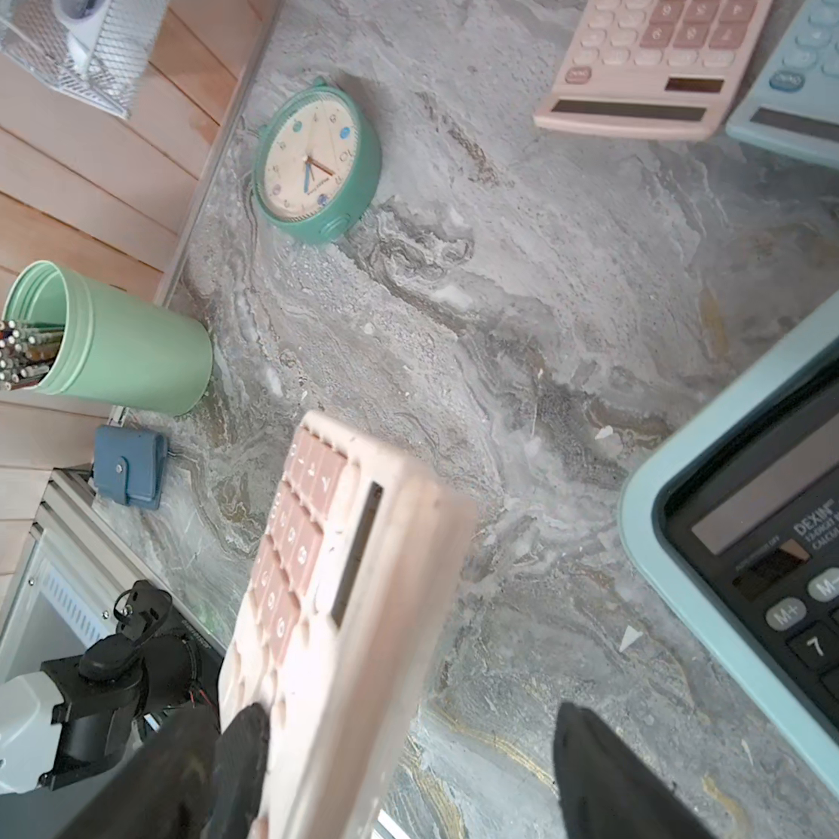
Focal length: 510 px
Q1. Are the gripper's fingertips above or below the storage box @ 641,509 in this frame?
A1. below

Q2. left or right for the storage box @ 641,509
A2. right

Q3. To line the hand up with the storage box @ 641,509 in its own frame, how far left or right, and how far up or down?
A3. right by 0.109 m, then down by 0.034 m

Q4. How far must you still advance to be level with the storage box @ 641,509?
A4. ~0.124 m

